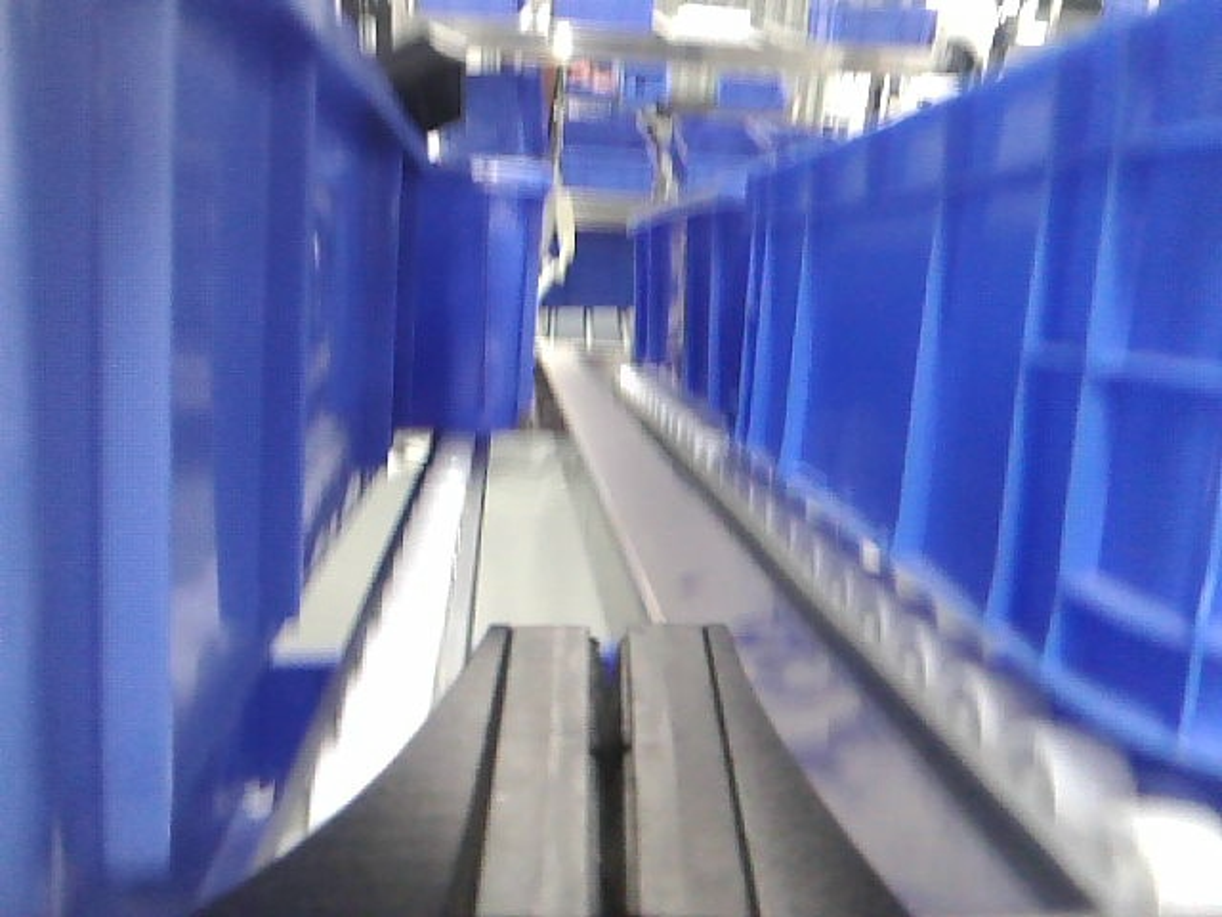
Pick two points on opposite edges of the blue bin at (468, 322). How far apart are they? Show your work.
True size ≈ 17.9 cm
Endpoints: (462, 431), (478, 162)
Size in pixels = sqrt((478 - 462)^2 + (431 - 162)^2) = 269 px
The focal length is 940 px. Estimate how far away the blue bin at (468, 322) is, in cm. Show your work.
Depth = focal length * true size / size in pixels = 940 * 17.9 / 269 = 62.6 cm
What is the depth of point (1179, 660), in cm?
21.8
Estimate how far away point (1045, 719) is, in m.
0.249
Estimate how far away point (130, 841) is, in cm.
17.3
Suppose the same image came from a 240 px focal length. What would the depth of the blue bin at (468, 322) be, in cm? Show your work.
Depth = focal length * true size / size in pixels = 240 * 17.9 / 269 = 16.0 cm
